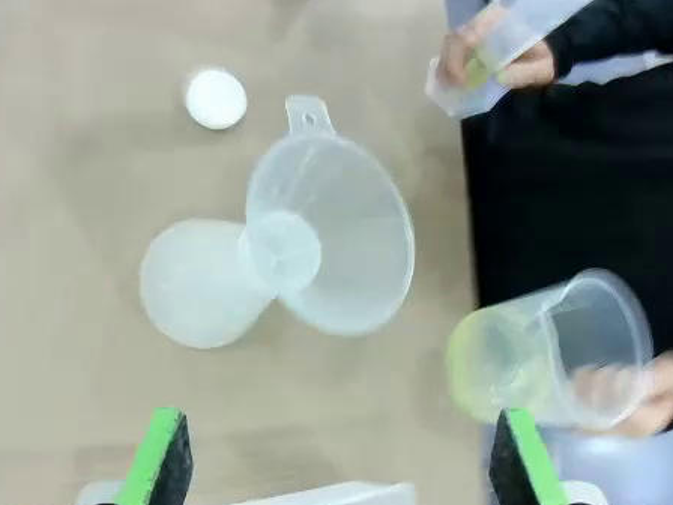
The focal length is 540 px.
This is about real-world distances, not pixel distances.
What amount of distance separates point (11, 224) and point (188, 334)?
0.550 ft

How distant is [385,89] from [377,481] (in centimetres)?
40.9

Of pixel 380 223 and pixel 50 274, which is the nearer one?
pixel 380 223

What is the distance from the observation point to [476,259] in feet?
2.043

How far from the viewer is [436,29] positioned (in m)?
0.640

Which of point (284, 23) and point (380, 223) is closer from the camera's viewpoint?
point (380, 223)

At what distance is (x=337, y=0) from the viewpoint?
0.563 meters

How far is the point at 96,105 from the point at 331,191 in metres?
0.248

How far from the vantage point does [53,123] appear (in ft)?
1.285

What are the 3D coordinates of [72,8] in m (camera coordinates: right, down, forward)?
(-0.231, -0.220, 0.409)

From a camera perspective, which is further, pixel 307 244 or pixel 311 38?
pixel 311 38

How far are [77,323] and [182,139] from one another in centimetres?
17.9

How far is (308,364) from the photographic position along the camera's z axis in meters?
0.477

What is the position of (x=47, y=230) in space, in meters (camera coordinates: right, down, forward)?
(-0.223, -0.019, 0.379)

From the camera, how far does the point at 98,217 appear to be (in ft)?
1.318

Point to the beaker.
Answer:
(549,347)

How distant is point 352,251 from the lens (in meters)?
0.297

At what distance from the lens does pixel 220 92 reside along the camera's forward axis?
463mm
